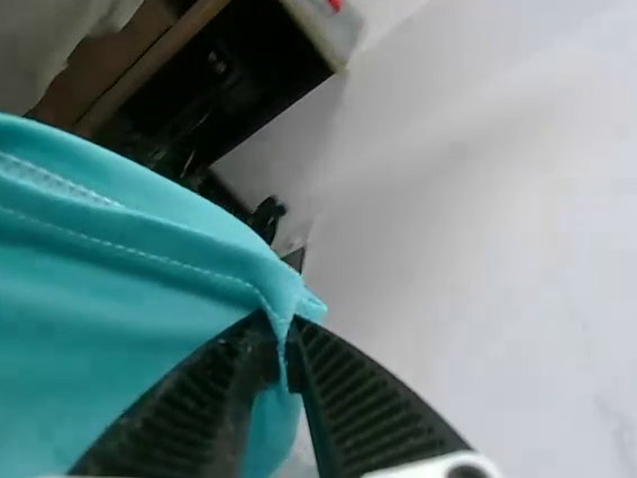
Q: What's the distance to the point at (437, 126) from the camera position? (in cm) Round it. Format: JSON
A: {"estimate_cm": 82}
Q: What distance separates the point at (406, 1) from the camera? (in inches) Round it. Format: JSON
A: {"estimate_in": 40}
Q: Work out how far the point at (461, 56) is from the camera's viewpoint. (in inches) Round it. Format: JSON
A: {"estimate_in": 34}
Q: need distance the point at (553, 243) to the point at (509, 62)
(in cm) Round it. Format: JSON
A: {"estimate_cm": 34}
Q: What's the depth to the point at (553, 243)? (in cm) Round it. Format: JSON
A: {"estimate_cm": 57}
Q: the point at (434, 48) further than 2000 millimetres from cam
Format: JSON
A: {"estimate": false}
